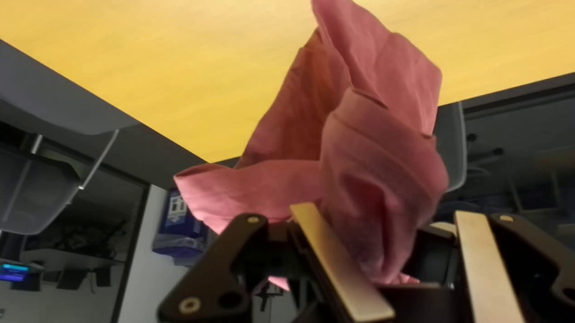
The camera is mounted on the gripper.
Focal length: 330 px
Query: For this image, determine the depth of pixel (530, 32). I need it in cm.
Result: 57.1 centimetres
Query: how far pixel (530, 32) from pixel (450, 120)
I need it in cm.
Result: 24.3 centimetres
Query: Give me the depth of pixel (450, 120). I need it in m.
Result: 0.777 metres
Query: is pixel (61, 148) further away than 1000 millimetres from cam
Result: yes
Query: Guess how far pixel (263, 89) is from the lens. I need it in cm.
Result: 74.6 centimetres
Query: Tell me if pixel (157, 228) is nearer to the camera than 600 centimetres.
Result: yes
